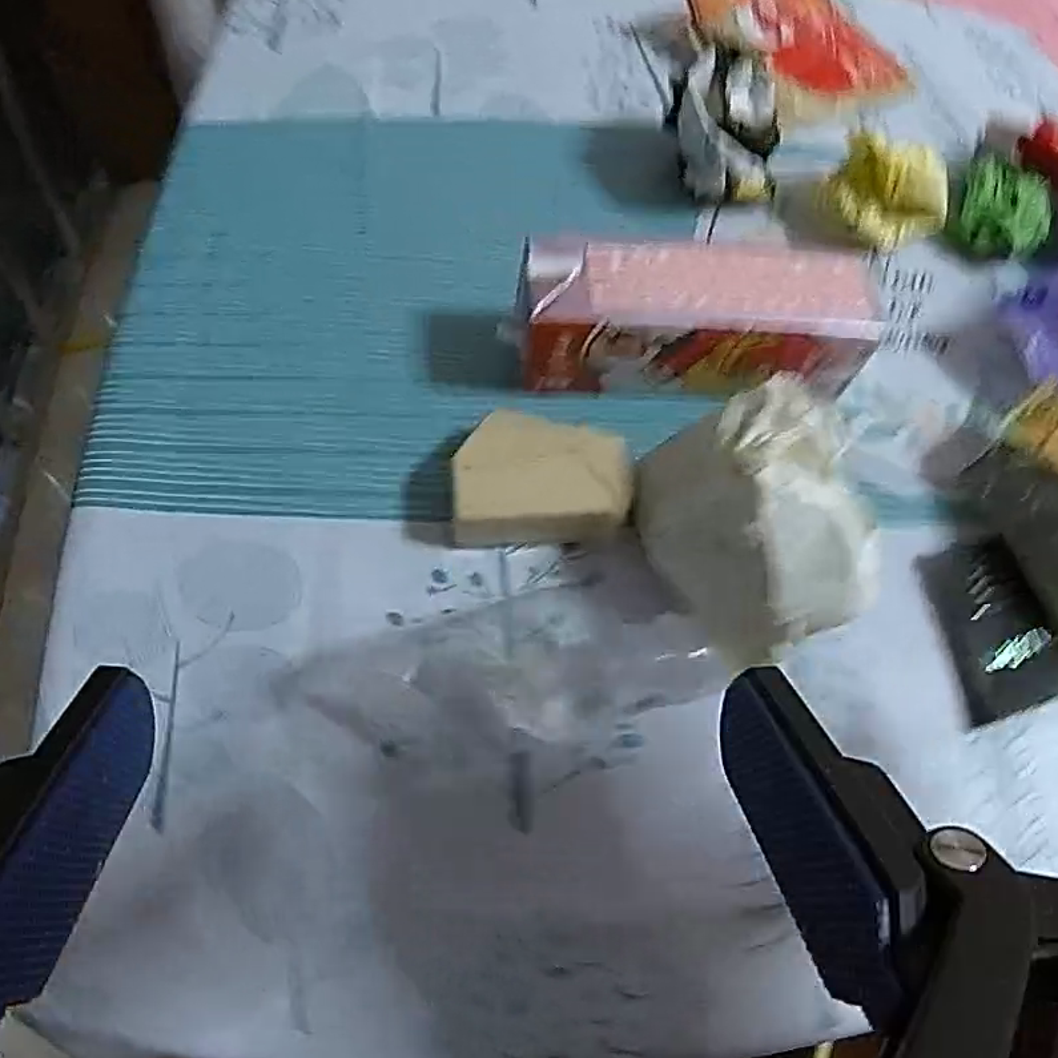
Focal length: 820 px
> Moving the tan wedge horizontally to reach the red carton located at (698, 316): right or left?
Right
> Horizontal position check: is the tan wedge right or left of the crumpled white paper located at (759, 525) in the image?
Left
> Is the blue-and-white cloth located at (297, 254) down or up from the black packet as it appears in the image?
Up
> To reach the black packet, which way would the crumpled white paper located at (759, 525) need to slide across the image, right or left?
Right
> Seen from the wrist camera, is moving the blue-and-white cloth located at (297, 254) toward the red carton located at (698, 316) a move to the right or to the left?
Right
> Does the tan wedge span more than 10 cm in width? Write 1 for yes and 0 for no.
0
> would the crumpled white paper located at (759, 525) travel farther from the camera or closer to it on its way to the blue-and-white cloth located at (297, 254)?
Farther
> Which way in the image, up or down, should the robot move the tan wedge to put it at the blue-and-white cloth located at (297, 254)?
Up
